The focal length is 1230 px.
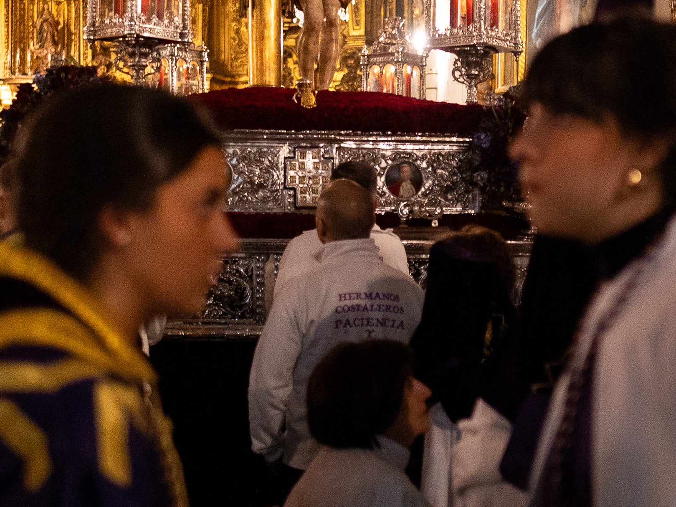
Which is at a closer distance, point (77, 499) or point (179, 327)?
point (77, 499)

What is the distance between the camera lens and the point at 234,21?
60.6ft

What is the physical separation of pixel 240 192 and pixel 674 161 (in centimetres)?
623

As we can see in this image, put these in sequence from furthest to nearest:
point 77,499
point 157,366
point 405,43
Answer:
point 405,43 > point 157,366 > point 77,499

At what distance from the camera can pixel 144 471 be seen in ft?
5.15

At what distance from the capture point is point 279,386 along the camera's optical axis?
499 centimetres

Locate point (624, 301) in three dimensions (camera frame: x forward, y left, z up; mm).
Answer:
(1679, -390, -65)

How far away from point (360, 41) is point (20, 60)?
5.57 metres

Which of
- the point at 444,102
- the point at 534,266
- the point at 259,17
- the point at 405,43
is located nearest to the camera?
the point at 534,266

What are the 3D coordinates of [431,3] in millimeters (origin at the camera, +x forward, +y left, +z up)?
(10347, -797, 2123)

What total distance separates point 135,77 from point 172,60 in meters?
0.88

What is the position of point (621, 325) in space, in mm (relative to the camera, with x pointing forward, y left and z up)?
(1630, -375, -94)

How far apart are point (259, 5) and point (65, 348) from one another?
671 inches

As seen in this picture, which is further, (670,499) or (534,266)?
(534,266)

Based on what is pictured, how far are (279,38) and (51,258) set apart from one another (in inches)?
658

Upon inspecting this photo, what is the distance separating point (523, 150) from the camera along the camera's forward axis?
1816mm

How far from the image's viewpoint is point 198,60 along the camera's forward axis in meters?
12.8

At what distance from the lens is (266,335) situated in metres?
5.00

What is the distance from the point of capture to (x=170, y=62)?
1136cm

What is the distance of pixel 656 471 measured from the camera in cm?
156

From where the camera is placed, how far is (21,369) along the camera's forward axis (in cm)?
156

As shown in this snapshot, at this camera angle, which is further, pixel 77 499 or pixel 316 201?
pixel 316 201

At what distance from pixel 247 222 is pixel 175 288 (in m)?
5.97
